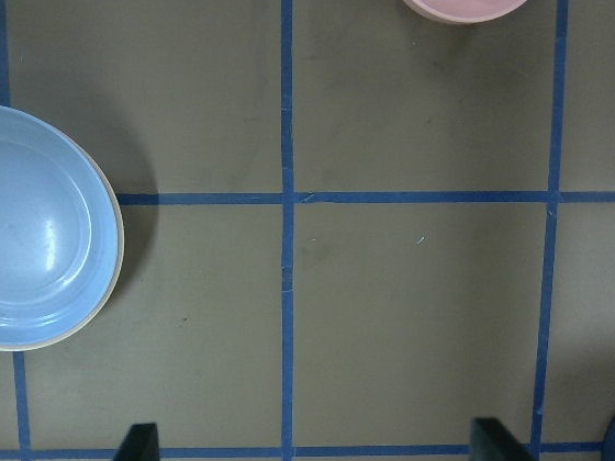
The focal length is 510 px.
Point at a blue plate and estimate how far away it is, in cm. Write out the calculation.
Position in the image: (21, 223)
Opposite edges: (21, 112), (21, 349)
Size in the image = 349 - 112 = 237 px
True size: about 20.3 cm
Depth = focal length * true size / size in the image = 510 * 20.3 / 237 = 43.7 cm
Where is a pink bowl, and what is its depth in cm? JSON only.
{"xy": [448, 3], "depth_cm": 42.4}
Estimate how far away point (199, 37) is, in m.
0.438
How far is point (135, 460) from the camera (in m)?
0.124
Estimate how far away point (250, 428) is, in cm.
48.2
